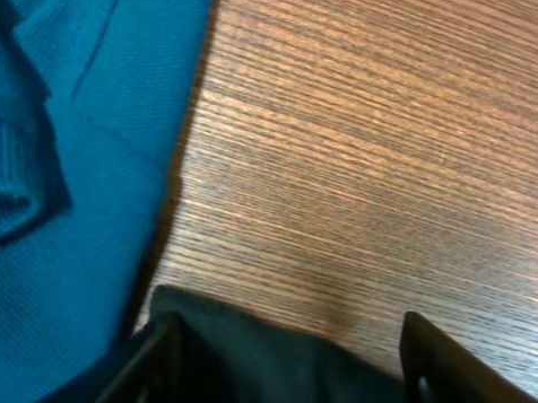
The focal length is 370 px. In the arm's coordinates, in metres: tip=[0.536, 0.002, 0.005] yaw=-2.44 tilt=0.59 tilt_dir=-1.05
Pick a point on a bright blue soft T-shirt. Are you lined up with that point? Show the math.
Bright blue soft T-shirt: at (63, 70)
Spot straight below the gripper: (285, 319)
Offset right in the picture ~ -0.062 m
Offset up in the picture ~ 0.068 m
Picture right, in the arm's axes = (cos(yaw), sin(yaw)) = (cos(-2.44), sin(-2.44)) = (-0.764, -0.645)
Picture up, in the arm's axes = (-sin(yaw), cos(yaw)) = (0.645, -0.764)
Move = offset right * picture right + offset up * picture up = -0.062 * (-0.764, -0.645) + 0.068 * (0.645, -0.764) = (0.091, -0.012) m
New position = tip + move = (0.536, 0.002) + (0.091, -0.012) = (0.627, -0.010) m
Length of the move = sqrt(0.091**2 + (-0.012)**2) = 0.092 m
Lined up (within 0.02 m)? 0.092 >= 0.02, so no
